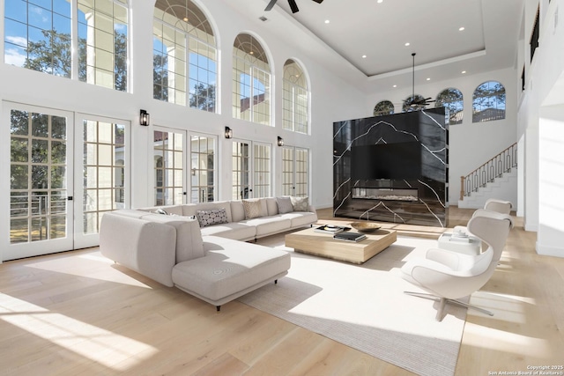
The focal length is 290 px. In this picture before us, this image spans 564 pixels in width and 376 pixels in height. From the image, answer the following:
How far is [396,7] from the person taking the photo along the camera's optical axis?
703 centimetres

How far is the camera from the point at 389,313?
2.56m

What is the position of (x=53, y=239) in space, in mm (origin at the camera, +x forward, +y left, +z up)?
(4473, 3553, -794)

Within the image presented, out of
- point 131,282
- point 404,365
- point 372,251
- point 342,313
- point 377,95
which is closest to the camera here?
point 404,365

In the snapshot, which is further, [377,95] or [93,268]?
[377,95]

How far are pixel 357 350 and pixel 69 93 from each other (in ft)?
17.5

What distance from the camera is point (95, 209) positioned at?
195 inches

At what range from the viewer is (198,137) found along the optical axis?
6.55m

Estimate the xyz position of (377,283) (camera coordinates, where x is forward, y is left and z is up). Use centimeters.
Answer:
(325, -108, -108)

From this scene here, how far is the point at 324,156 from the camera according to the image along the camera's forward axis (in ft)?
35.0

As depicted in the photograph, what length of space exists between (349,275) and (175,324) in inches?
81.5

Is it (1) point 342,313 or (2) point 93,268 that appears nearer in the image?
(1) point 342,313

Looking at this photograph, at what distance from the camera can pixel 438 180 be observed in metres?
6.86

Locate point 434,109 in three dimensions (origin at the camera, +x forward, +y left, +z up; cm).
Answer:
(680, -361, 185)

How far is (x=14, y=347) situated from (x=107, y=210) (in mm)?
3320

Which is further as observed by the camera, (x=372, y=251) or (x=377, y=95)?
(x=377, y=95)

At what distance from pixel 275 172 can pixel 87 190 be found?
190 inches

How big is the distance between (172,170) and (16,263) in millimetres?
2846

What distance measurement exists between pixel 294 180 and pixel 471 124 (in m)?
7.64

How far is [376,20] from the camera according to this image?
25.1 feet

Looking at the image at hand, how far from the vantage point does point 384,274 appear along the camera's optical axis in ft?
11.7

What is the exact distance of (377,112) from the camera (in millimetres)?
13633

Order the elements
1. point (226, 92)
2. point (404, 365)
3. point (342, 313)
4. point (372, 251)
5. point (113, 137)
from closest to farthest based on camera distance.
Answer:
point (404, 365) → point (342, 313) → point (372, 251) → point (113, 137) → point (226, 92)
